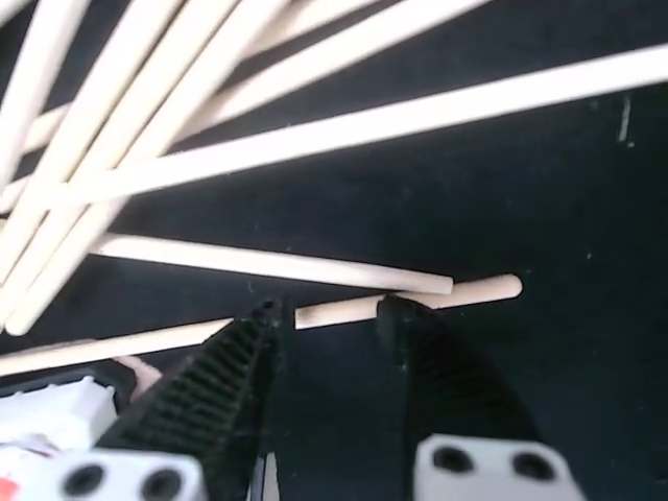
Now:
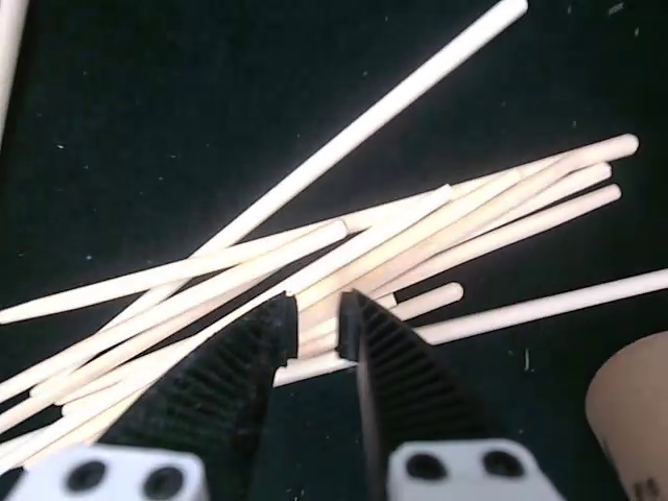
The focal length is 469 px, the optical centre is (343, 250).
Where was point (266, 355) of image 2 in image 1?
on the gripper
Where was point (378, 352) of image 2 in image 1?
on the gripper
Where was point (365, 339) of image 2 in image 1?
on the gripper
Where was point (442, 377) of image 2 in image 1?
on the gripper
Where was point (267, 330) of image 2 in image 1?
on the gripper
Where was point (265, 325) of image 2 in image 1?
on the gripper
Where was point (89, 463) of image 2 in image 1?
on the gripper
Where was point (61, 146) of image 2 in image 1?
out of view
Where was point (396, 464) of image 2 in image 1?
on the gripper
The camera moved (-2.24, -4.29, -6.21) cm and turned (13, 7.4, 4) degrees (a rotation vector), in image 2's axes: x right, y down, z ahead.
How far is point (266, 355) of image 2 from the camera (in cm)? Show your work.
In image 1: it moves with the camera, so can't triangulate
Estimated depth ≈ 10.9 cm
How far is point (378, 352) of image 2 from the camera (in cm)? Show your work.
In image 1: it moves with the camera, so can't triangulate
Estimated depth ≈ 10.8 cm
